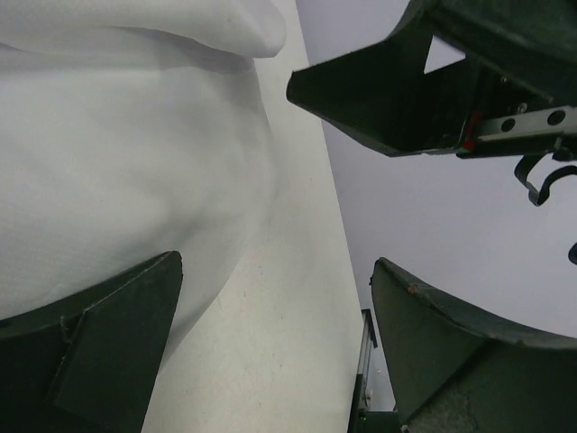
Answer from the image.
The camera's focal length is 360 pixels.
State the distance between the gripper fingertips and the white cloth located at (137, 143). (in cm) 8.8
